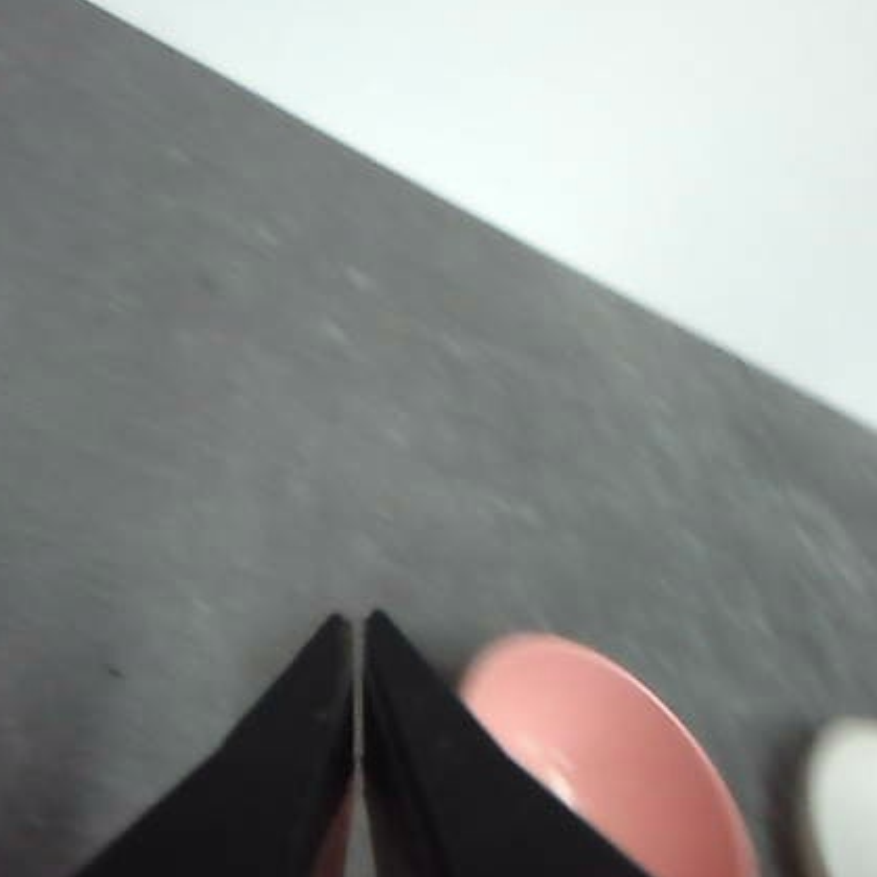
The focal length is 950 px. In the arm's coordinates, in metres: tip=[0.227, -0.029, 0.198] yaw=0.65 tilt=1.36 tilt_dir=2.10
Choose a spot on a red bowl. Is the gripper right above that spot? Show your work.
Red bowl: pixel (564, 710)
Spot straight below the gripper: below the picture
Error right in the picture ≈ 0.168 m
Error up in the picture ≈ 0.153 m
Picture right, in the arm's axes = (cos(yaw), sin(yaw)) = (cos(0.65), sin(0.65)) = (0.796, 0.605)
Picture up, in the arm's axes = (-sin(yaw), cos(yaw)) = (-0.605, 0.796)
Move = error right · picture right + error up · picture up = 0.168 · (0.796, 0.605) + 0.153 · (-0.605, 0.796) = (0.041, 0.223) m
New position = tip + move = (0.227, -0.029) + (0.041, 0.223) = (0.268, 0.194) m
Length of the move = √(0.041² + 0.223²) = 0.227 m
Lined up (within 0.02 m)? 0.227 ≥ 0.02, so no
